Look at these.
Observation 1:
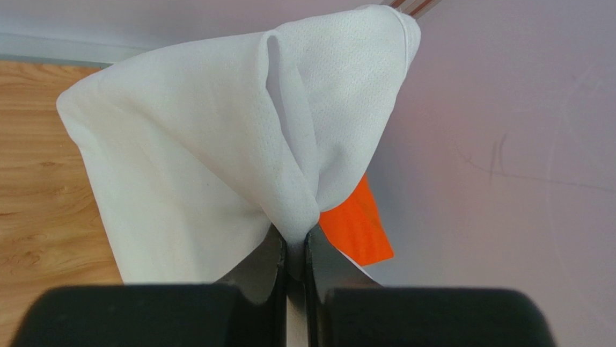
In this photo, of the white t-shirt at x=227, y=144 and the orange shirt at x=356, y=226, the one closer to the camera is the white t-shirt.
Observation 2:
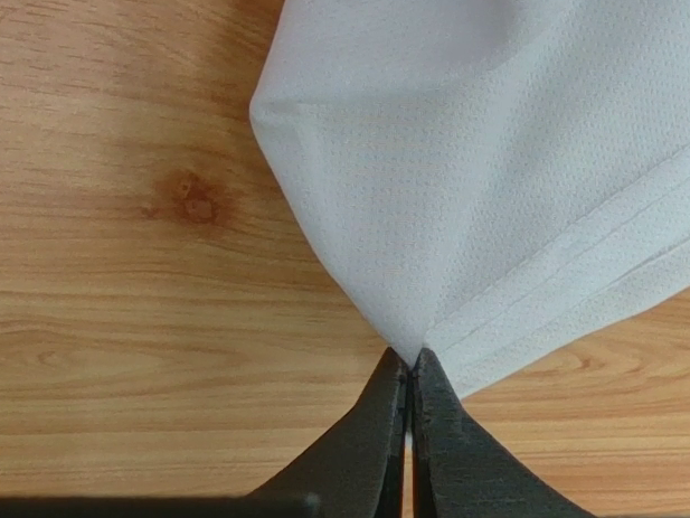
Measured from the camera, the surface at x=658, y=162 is 14.7 centimetres away.
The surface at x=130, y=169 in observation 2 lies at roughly 13.8 centimetres from the camera.
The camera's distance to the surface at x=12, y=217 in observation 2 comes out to 13.8 centimetres.
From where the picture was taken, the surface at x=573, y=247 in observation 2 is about 15.1 centimetres away.
